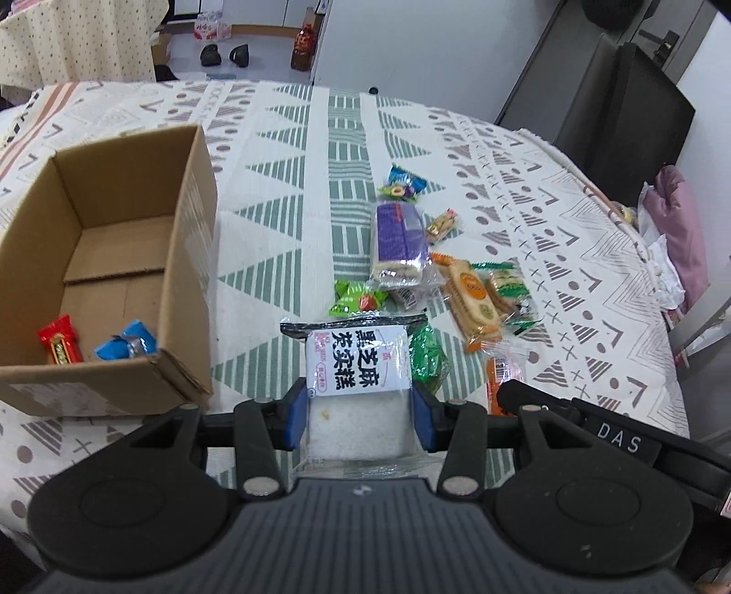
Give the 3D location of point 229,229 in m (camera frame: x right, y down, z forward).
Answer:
(-0.126, -0.072, 0.302)

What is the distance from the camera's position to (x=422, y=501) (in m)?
0.06

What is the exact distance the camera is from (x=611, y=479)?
50 mm

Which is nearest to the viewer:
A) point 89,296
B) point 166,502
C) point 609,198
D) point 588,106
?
point 166,502

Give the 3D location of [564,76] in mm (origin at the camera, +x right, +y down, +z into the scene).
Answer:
(841, -942, 974)

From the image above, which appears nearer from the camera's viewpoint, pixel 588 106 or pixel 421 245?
pixel 421 245

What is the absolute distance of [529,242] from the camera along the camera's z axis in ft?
1.33

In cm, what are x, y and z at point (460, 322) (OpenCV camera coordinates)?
(8.9, 1.6, 29.6)

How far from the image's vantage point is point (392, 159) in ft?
1.41

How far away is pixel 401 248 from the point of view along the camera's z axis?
278 millimetres

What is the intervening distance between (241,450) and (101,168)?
284 mm

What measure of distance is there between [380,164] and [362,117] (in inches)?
5.40

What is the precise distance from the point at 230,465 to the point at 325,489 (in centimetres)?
17.2

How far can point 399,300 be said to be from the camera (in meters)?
0.29

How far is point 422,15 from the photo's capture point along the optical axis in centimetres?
105.0

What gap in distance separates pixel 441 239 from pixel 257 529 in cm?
35.4

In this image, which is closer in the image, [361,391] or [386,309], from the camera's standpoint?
[361,391]

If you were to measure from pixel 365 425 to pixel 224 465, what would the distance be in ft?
0.41

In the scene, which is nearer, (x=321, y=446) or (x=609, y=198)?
(x=321, y=446)

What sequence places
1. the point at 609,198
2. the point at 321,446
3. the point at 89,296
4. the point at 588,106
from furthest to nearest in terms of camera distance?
the point at 609,198 > the point at 588,106 > the point at 89,296 > the point at 321,446

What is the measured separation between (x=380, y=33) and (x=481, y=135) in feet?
3.51

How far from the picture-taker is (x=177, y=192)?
261 mm

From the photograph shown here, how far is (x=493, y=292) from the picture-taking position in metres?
0.32
